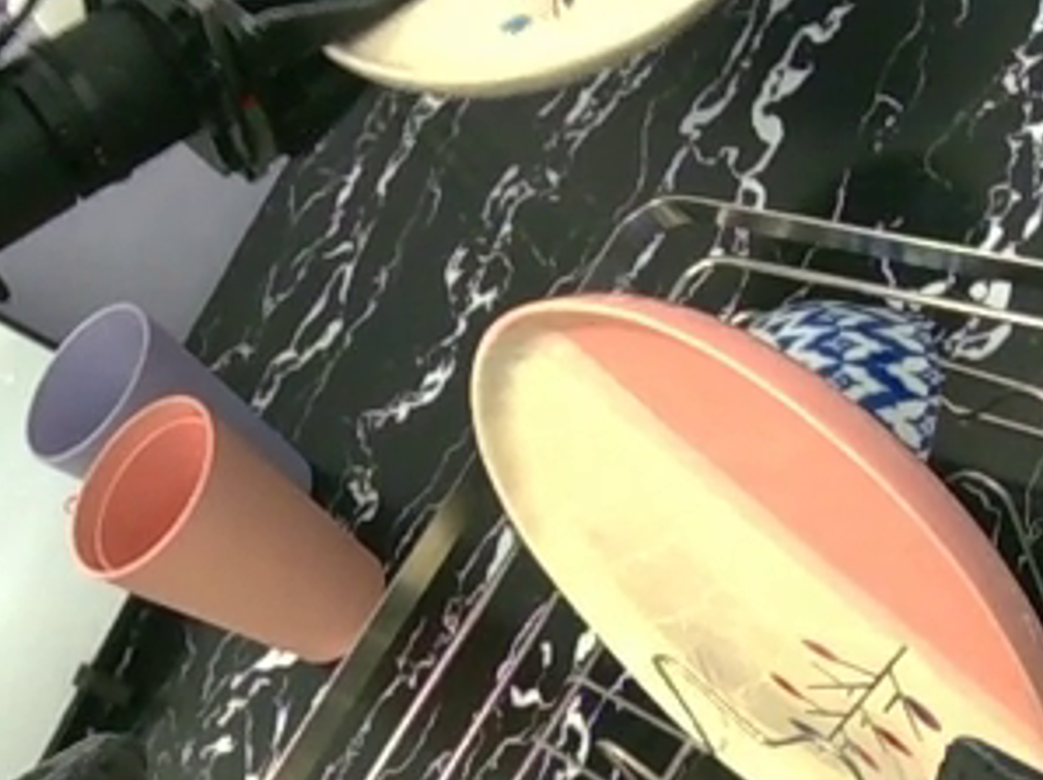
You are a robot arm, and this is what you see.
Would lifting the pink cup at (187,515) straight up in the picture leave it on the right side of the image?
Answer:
no
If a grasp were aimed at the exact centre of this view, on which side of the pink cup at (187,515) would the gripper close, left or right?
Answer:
right
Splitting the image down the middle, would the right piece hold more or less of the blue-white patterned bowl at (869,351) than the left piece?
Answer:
more
